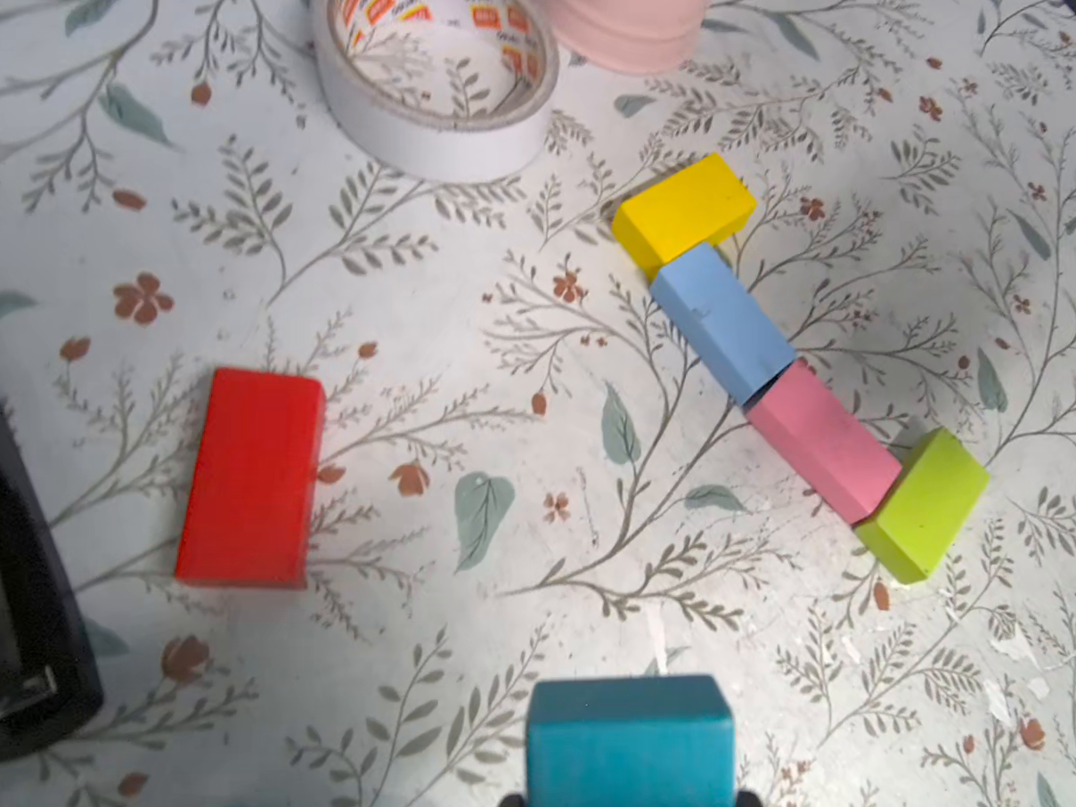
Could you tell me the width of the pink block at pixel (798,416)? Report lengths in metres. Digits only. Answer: 0.032
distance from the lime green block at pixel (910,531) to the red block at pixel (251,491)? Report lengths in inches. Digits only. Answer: 9.0
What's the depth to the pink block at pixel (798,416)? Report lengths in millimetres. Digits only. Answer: 238
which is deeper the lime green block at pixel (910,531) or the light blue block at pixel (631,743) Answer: lime green block
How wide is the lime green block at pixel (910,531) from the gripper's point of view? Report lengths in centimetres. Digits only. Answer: 3.2
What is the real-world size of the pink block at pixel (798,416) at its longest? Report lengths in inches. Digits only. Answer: 2.4
